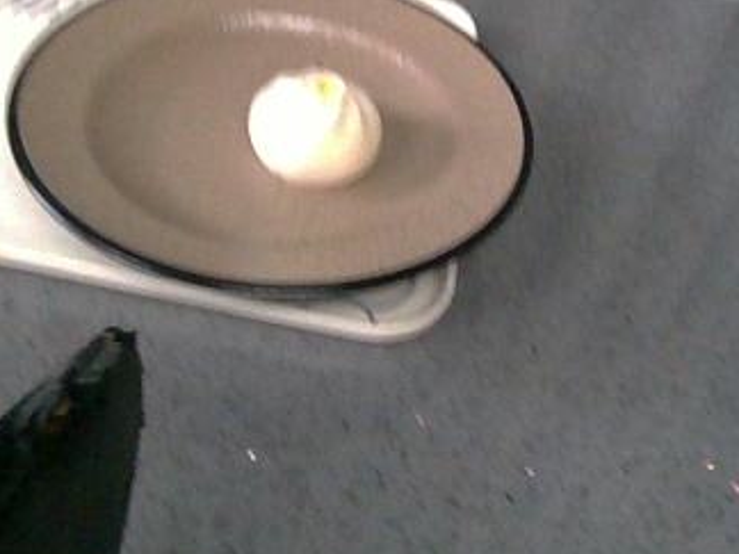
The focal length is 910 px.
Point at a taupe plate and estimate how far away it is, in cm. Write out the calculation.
Pixel: (128, 101)
Edges: (10, 132), (530, 132)
Size in pixels = 530 - 10 = 520 px
Real size ≈ 22.1 cm
Depth = focal length × real size / size in pixels = 910 × 22.1 / 520 = 38.7 cm
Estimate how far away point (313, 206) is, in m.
0.396
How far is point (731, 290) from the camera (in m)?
0.421
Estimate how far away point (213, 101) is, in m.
0.444
